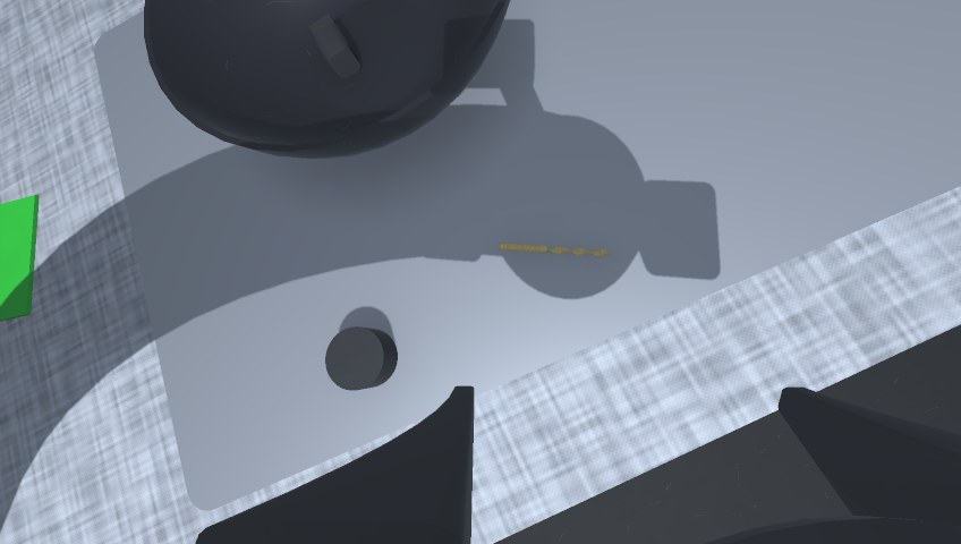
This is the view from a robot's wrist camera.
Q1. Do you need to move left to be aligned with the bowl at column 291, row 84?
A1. Yes

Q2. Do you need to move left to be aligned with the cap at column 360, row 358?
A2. Yes

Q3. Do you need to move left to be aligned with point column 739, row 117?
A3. No

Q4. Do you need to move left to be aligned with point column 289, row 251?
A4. Yes

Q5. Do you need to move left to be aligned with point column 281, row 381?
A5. Yes

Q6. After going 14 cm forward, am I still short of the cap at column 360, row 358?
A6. No

